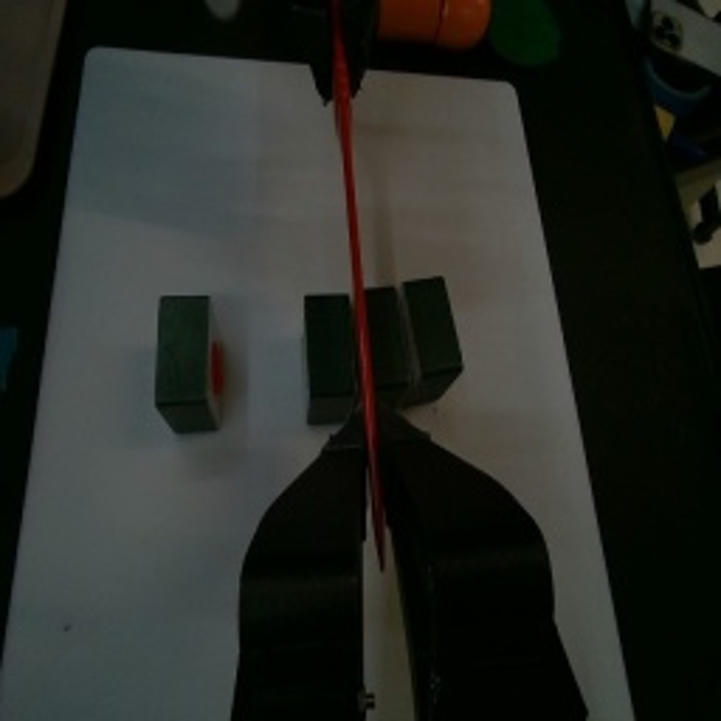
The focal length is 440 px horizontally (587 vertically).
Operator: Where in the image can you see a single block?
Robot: (192,361)
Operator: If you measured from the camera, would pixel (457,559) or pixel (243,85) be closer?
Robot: Pixel (457,559)
